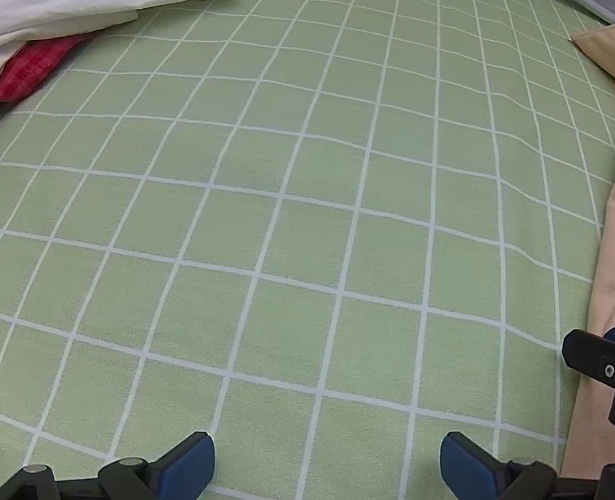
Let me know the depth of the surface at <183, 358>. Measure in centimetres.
approx. 18.1 cm
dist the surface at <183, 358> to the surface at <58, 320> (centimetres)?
approx. 6.9 cm
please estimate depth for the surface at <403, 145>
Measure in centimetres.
approx. 25.9 cm
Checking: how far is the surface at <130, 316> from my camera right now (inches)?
approx. 7.5 in
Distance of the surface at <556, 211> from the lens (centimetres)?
approx. 24.6 cm
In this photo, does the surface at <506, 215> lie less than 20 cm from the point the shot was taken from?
no
